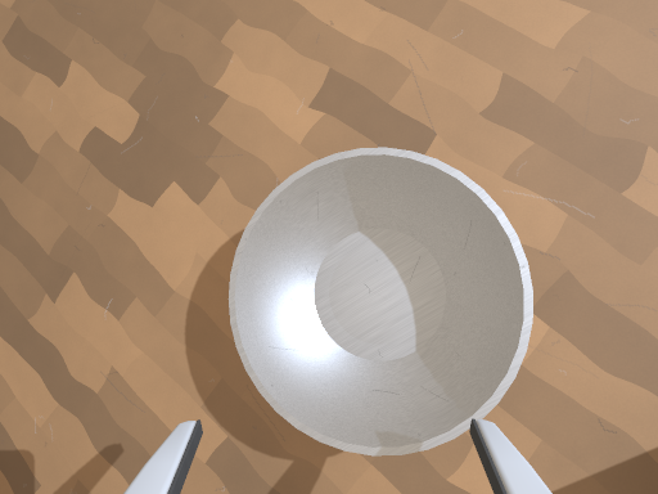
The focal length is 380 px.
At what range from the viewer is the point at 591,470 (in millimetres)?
158

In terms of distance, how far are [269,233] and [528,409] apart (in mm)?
138

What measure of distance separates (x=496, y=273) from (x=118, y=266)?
0.206 m

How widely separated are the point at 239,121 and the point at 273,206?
3.06 inches

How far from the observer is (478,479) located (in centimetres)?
16.8

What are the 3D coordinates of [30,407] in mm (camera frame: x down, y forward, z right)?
(98, 233, -183)

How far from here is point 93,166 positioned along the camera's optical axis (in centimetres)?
23.9

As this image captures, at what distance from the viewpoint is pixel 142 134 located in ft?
0.761

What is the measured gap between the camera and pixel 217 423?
20.2 centimetres

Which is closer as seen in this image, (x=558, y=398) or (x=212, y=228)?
(x=558, y=398)

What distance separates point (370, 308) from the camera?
0.602ft

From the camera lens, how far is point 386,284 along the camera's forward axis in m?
0.183

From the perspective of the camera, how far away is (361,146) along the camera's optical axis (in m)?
0.196

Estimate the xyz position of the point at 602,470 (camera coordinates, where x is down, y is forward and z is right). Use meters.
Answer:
(0.092, 0.157, 0.113)

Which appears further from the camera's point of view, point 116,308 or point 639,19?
point 116,308

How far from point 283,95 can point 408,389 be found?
0.535ft

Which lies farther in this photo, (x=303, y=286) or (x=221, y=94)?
(x=221, y=94)
